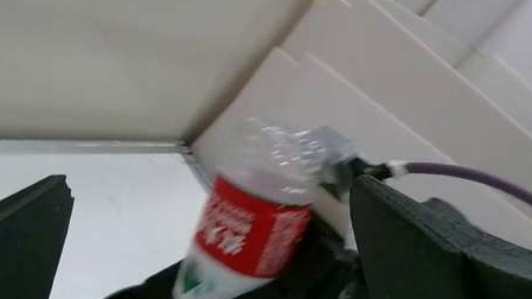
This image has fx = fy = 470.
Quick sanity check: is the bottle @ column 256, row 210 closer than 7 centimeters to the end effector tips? No.
